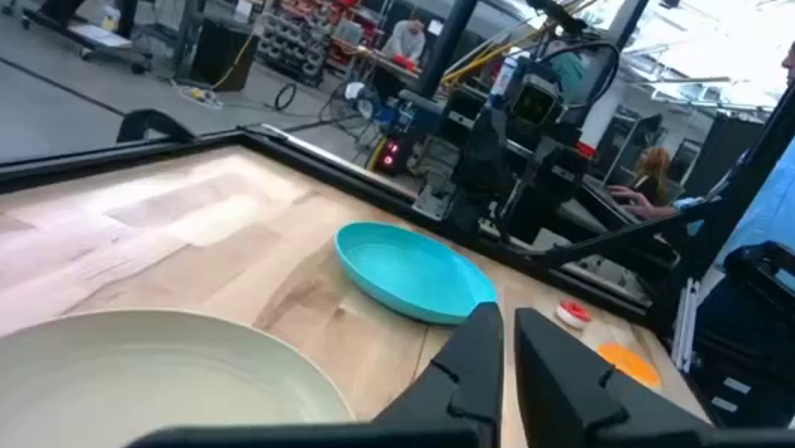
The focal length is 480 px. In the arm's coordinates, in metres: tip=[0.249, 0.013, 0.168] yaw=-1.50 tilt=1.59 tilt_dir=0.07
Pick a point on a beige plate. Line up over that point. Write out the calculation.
Beige plate: pixel (105, 377)
Spot straight below the gripper: below the image
Offset right in the image ≈ -0.138 m
Offset up in the image ≈ 0.107 m
Image right, in the arm's axes = (cos(yaw), sin(yaw)) = (cos(-1.50), sin(-1.50)) = (0.071, -0.997)
Image up, in the arm's axes = (-sin(yaw), cos(yaw)) = (0.997, 0.071)
Move = offset right * image right + offset up * image up = -0.138 * (0.071, -0.997) + 0.107 * (0.997, 0.071) = (0.097, 0.145) m
Target = tip + move = (0.249, 0.013) + (0.097, 0.145) = (0.346, 0.158) m
Length of the move = sqrt(0.097^2 + 0.145^2) = 0.174 m
Lined up already (within 0.02 m)? 0.174 >= 0.02, so no
